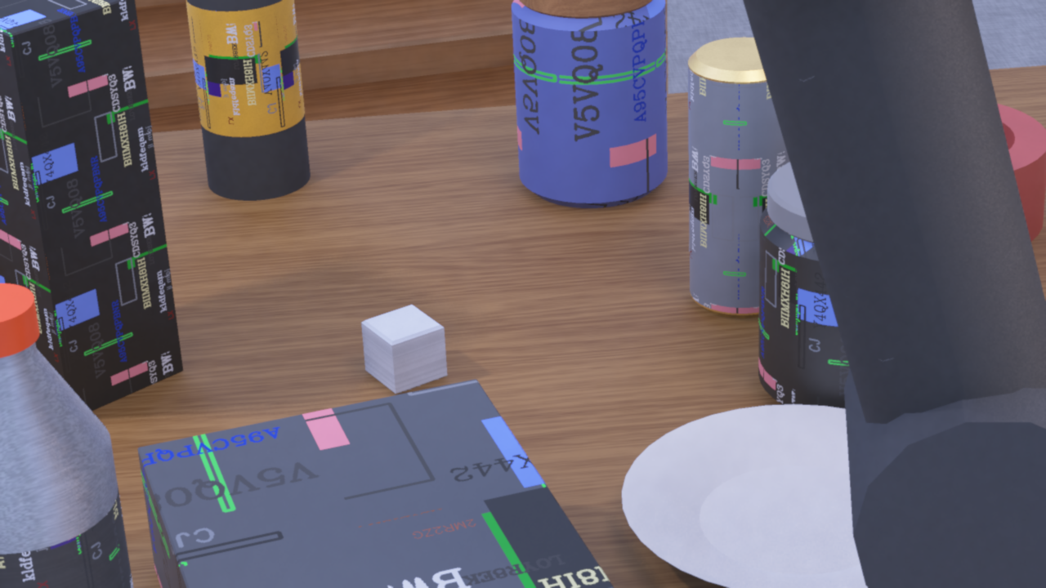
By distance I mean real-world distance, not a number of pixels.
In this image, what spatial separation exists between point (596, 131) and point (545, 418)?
230 millimetres

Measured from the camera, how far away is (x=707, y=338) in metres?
1.093

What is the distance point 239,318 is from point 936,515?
1.713 feet

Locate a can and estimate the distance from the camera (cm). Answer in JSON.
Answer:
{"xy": [729, 173], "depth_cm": 107.0}

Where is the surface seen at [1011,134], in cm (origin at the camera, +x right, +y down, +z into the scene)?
(26.4, -8.6, 118.7)

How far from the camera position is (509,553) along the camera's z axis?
2.703 feet

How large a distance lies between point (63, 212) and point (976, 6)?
96.40 inches

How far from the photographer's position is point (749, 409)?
0.998 metres

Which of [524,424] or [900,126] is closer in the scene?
[900,126]

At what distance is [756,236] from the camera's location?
3.559ft

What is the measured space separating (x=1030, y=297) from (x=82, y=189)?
0.485 m

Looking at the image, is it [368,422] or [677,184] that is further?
[677,184]

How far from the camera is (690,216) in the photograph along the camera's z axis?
1.105 meters

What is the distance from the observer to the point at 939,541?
0.698m

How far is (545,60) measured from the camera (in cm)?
119.4

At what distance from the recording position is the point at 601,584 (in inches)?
31.63

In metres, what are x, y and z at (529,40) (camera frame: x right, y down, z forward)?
(0.004, -0.138, 1.197)

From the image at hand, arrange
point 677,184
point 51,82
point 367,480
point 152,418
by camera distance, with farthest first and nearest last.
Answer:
point 677,184 > point 152,418 > point 51,82 > point 367,480
